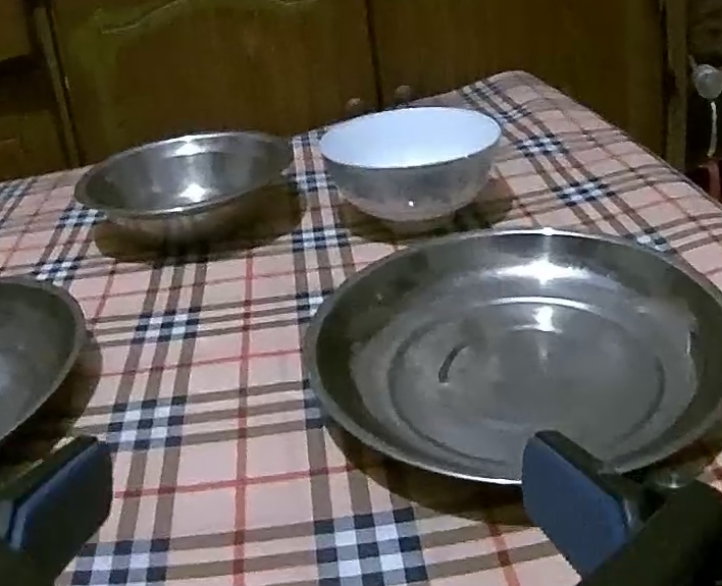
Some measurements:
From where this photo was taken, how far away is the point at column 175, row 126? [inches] 34.3 inches.
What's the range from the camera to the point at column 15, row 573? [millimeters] 68 millimeters.
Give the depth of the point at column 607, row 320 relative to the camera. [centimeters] 39.2 centimeters.
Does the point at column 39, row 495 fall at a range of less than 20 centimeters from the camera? Yes.
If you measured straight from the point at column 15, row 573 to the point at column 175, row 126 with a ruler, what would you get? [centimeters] 85.5 centimeters.
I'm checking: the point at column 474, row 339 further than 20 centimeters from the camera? Yes.
